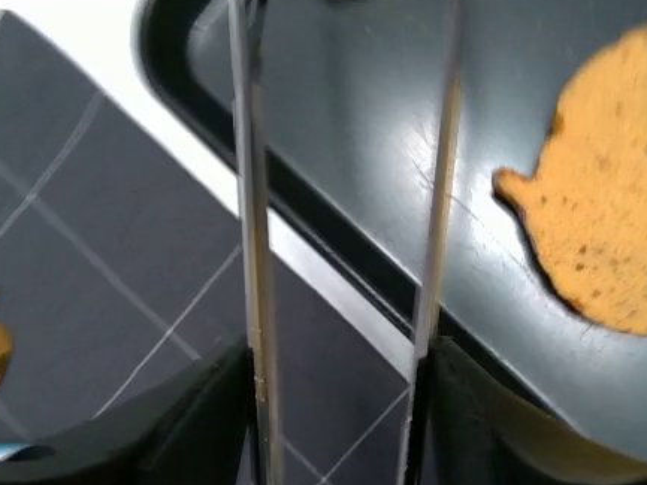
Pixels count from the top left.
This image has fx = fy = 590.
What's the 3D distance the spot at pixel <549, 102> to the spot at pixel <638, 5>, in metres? ~0.051 metres
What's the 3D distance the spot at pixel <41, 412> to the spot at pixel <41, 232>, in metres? ~0.087 metres
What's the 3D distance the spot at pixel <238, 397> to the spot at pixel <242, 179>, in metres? ~0.143 metres
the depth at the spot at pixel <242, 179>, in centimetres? I'd estimate 25.9 centimetres.
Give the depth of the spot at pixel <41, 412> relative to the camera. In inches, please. The spot at pixel <41, 412> sits about 11.1 inches away.
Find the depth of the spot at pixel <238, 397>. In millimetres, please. Maybe 131 millimetres.
